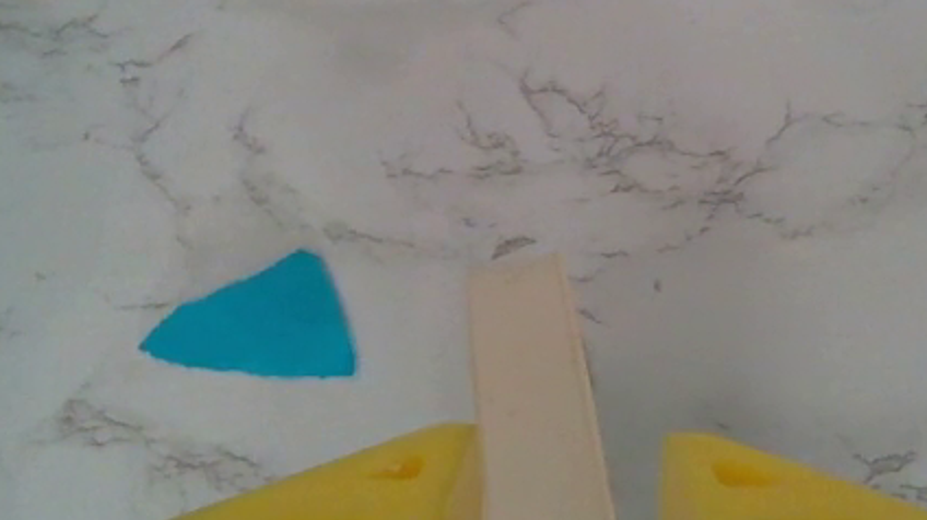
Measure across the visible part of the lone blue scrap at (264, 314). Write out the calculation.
Real span ≈ 5.7 cm
Opposite edges: (169, 314), (344, 314)
Apparent span = 344 - 169 = 175 px
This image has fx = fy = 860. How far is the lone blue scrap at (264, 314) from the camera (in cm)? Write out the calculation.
Distance from the camera = focal length * real span / apparent span = 860 * 5.7 / 175 = 28.0 cm
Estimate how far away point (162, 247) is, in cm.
28.7
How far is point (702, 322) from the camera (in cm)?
27.0
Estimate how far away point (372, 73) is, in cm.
31.0
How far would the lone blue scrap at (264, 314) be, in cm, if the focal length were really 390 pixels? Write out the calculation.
Distance from the camera = focal length * real span / apparent span = 390 * 5.7 / 175 = 12.7 cm
